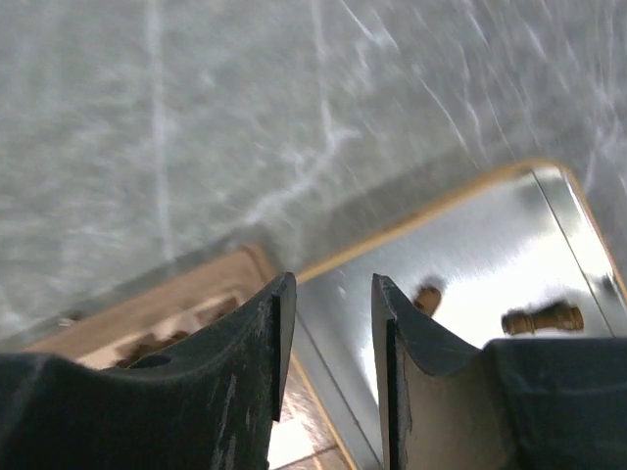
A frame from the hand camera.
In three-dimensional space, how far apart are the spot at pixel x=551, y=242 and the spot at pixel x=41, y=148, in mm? 358 millimetres
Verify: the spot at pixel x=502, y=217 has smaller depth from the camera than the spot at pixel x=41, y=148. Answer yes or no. yes
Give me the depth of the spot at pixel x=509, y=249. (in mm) 272 millimetres
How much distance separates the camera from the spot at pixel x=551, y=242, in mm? 267 millimetres
